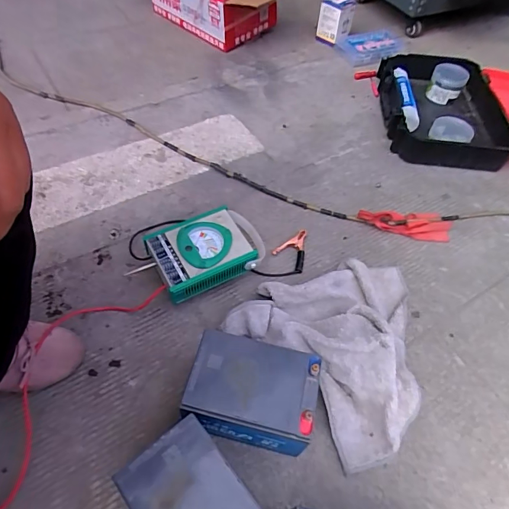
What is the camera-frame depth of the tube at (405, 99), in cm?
92.5
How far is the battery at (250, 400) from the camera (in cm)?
49.0
